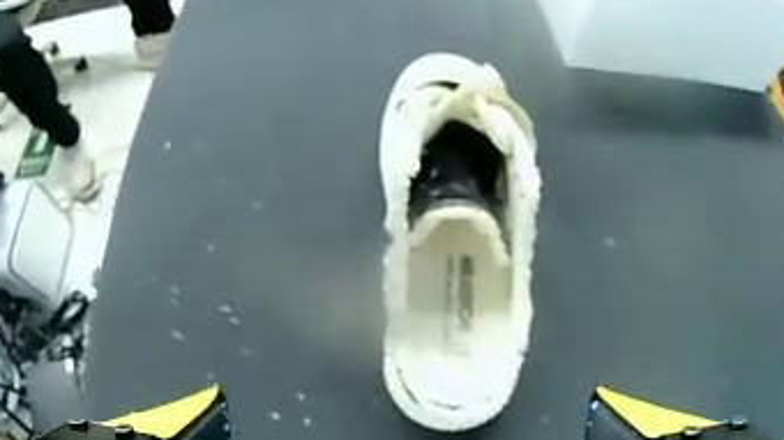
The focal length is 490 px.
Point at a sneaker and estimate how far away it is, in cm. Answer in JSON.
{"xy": [457, 249], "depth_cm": 29.5}
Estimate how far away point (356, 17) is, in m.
0.437
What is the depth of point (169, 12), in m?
1.235
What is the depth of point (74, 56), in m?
1.358
